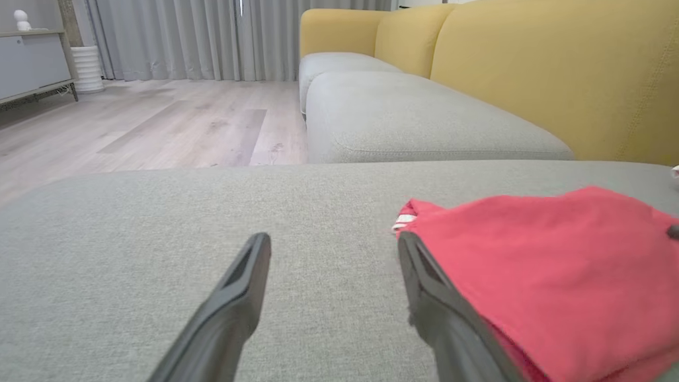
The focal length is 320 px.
In this photo, of the spot at pixel [213, 30] and the spot at pixel [347, 343], the one closer to the camera is the spot at pixel [347, 343].
Comparing the spot at pixel [100, 152] with the spot at pixel [72, 12], the nearer to the camera is the spot at pixel [100, 152].
From the viewpoint of this photo, the spot at pixel [494, 71] is 1.1 m away.
